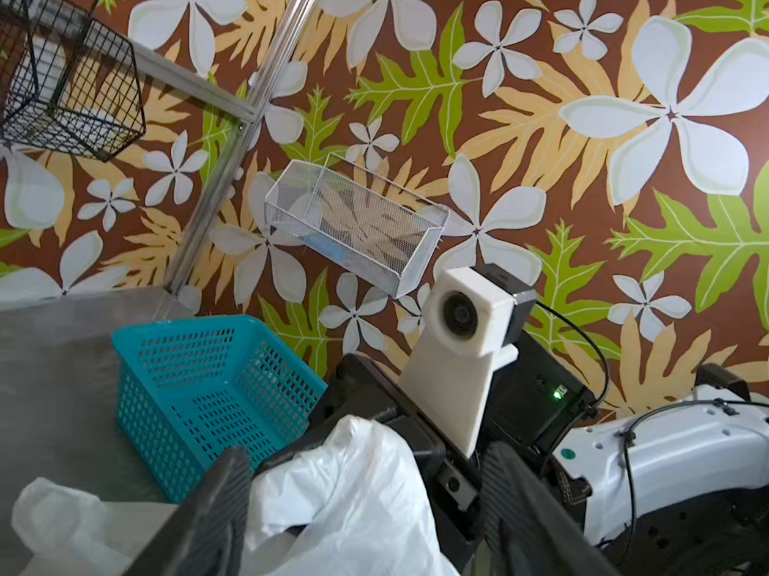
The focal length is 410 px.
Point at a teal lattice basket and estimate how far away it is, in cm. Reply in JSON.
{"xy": [218, 388], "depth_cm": 66.4}
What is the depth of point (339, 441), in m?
0.162
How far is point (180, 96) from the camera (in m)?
0.696
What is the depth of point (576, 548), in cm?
6.4
